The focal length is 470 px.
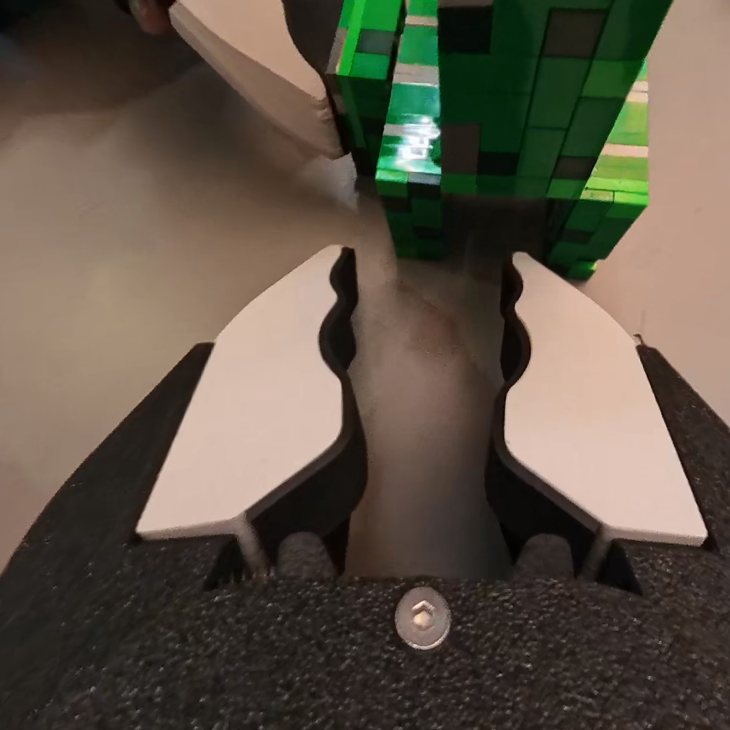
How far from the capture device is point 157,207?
17.4 cm

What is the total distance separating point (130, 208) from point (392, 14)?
11.5 cm

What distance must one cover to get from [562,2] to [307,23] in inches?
6.38

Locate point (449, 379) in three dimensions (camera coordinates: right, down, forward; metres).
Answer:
(0.027, 0.003, 0.147)

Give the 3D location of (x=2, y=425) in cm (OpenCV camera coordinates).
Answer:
(-11.0, 1.6, 16.9)

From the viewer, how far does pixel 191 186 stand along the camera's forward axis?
6.84 inches

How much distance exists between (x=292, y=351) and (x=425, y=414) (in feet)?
0.21

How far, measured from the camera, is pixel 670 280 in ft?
0.46

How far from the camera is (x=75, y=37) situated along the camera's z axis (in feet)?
0.64

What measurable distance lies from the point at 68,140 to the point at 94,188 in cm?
2.6

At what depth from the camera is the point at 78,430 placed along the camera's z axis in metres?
0.17

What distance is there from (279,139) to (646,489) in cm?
16.4

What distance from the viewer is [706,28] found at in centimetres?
14.9

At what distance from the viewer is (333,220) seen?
162mm

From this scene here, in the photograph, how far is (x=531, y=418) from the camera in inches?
3.00

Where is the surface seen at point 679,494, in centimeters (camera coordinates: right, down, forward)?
(4.4, 1.7, 6.4)

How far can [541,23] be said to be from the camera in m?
0.06
